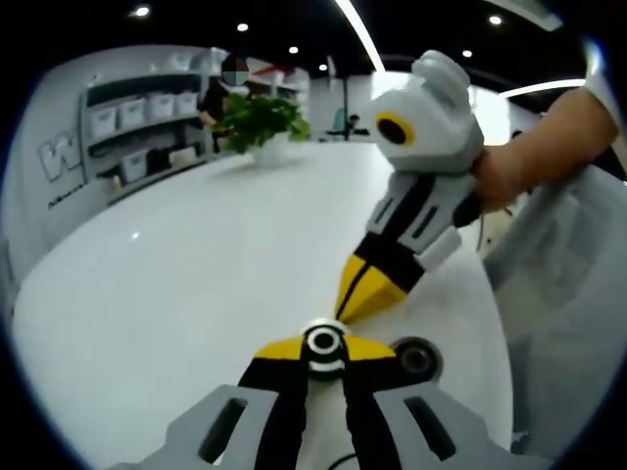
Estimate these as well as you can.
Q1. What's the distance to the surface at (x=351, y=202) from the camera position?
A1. 38.2 centimetres

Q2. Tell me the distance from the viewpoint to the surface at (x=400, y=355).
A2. 10.8 centimetres

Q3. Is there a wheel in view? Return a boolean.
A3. True

